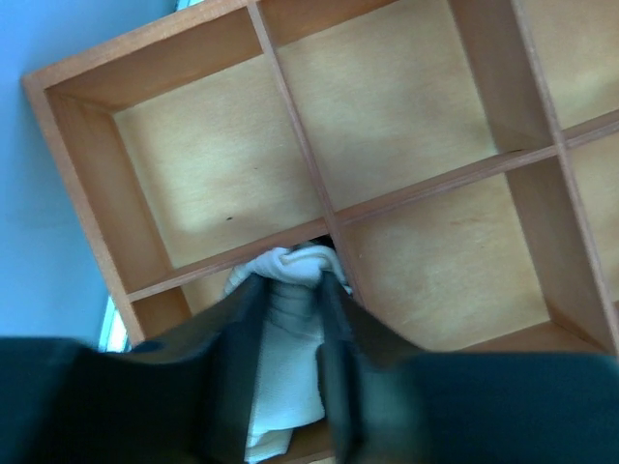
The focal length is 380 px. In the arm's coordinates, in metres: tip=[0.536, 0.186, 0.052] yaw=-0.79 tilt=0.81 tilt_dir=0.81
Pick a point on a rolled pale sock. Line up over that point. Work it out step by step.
Rolled pale sock: pixel (285, 329)
Going straight down, the gripper lands at: (293, 279)
Offset right in the picture ~ -0.002 m
Offset up in the picture ~ -0.019 m
Picture right, in the arm's axes = (cos(yaw), sin(yaw)) = (cos(-0.79), sin(-0.79)) = (0.704, -0.710)
Picture up, in the arm's axes = (-sin(yaw), cos(yaw)) = (0.710, 0.704)
Move = offset right * picture right + offset up * picture up = -0.002 * (0.704, -0.710) + (-0.019) * (0.710, 0.704) = (-0.015, -0.012) m
New position = tip + move = (0.536, 0.186) + (-0.015, -0.012) = (0.521, 0.174) m
Distance to move = sqrt((-0.015)**2 + (-0.012)**2) = 0.019 m
Already lined up (within 0.02 m)? 0.019 < 0.02, so yes
